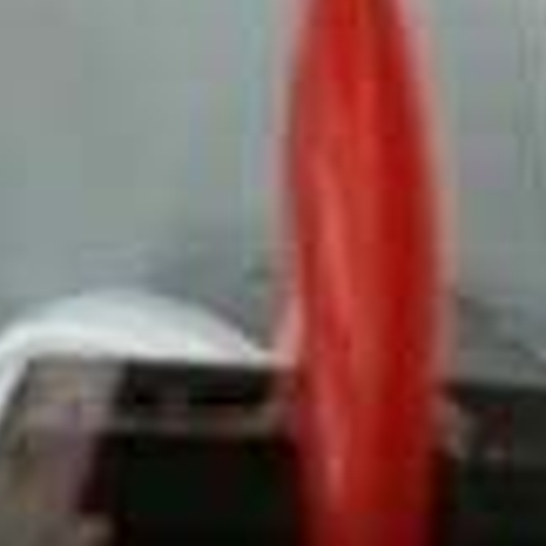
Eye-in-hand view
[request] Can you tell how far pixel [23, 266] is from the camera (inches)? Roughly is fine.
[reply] 19 inches
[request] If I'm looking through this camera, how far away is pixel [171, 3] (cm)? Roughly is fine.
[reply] 37 centimetres
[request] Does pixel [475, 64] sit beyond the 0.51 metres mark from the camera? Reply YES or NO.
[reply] NO
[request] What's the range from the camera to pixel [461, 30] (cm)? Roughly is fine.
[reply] 28 centimetres
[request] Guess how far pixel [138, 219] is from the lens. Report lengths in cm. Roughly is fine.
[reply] 41 centimetres
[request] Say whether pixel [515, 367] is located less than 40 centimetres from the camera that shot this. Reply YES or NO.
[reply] YES
